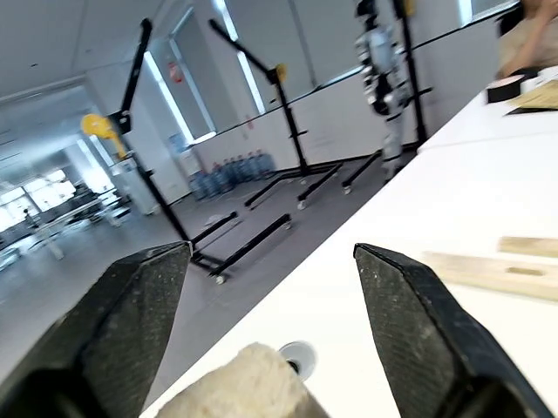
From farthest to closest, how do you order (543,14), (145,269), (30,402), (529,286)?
(543,14) > (529,286) > (145,269) > (30,402)

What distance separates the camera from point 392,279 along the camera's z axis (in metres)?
0.073

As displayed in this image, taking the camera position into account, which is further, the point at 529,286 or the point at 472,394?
the point at 529,286

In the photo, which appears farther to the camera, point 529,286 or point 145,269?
point 529,286

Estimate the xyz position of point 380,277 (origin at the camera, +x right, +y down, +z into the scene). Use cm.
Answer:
(3.1, 1.5, 8.0)

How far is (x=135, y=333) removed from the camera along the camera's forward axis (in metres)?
0.063

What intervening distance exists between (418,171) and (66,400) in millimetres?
732

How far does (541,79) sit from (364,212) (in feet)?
2.649

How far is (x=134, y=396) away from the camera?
6.3 centimetres

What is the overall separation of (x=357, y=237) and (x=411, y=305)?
0.457 metres

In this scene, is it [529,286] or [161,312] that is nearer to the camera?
[161,312]

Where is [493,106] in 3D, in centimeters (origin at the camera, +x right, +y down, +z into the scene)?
(68.6, -38.8, 84.2)

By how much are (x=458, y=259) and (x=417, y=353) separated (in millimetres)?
347

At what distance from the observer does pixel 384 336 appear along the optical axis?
0.078m

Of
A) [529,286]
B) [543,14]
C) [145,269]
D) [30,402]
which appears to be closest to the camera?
[30,402]

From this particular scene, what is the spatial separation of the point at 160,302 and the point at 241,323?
1.222 feet

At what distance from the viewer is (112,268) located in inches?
2.70

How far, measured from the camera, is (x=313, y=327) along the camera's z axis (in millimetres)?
363

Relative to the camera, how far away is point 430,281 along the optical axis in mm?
65

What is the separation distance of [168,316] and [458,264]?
367 mm

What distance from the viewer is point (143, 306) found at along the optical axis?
0.067 m

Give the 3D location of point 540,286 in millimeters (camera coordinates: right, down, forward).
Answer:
(272, 61, 272)

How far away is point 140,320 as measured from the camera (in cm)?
6.6
